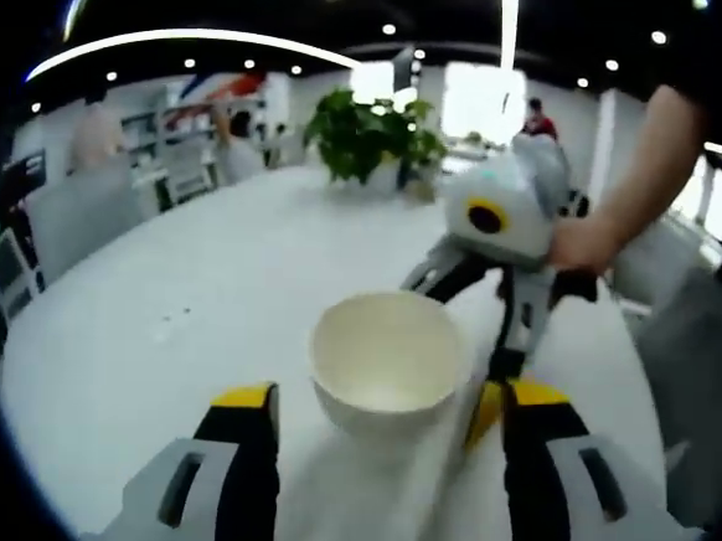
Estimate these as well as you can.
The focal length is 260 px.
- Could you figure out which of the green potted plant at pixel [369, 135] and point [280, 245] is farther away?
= green potted plant at pixel [369, 135]
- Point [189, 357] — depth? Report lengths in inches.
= 9
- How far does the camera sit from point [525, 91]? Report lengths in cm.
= 327
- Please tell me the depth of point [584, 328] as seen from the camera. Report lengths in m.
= 0.25
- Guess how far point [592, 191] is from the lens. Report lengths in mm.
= 3220
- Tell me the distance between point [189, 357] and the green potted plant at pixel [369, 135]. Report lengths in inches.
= 22
